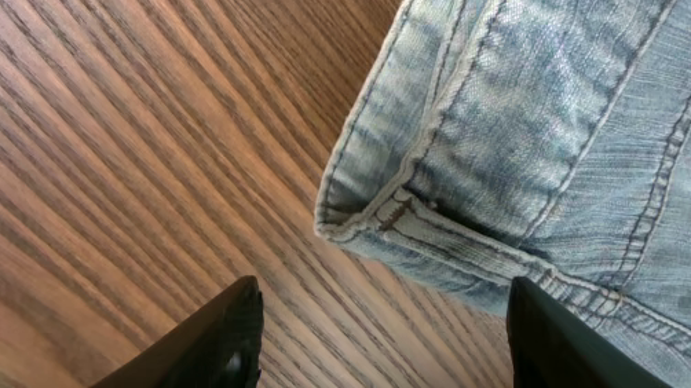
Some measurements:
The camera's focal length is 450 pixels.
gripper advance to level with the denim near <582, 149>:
6.1 centimeters
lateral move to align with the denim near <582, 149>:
6.5 centimeters to the right
